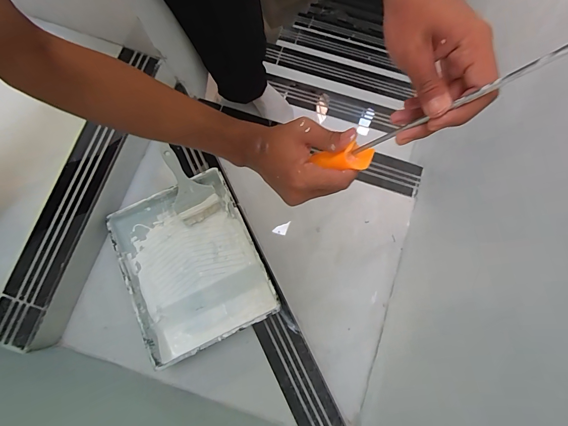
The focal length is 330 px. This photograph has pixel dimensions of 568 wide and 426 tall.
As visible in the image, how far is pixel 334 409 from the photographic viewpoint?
72.0 cm

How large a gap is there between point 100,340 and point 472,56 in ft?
2.723

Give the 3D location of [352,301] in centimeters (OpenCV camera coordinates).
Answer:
(18.1, 23.2, 86.0)

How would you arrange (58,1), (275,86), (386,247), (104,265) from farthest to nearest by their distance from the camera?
(275,86) → (386,247) → (104,265) → (58,1)

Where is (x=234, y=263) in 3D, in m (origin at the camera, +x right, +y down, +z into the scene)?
(-0.113, 0.114, 0.745)

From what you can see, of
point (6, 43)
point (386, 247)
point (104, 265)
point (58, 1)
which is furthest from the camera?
point (386, 247)

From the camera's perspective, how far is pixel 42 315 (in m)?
0.667

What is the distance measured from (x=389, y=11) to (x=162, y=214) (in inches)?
25.61

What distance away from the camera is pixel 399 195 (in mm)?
898

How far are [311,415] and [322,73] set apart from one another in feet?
4.329

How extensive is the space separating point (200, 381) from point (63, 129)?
783mm

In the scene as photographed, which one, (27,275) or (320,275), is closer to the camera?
(27,275)

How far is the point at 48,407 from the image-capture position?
0.870 metres

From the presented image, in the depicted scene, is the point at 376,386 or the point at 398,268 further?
the point at 398,268

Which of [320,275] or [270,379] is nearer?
[270,379]

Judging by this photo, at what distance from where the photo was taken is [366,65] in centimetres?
165.1

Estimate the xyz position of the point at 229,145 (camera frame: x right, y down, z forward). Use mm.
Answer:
(-62, -77, 372)

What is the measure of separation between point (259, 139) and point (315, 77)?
1.221 meters

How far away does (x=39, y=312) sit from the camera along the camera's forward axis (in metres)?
0.668

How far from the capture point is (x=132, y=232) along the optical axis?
75.8 cm

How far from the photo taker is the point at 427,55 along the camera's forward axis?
25.0 centimetres

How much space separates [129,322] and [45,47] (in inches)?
24.99

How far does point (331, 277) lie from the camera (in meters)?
0.876
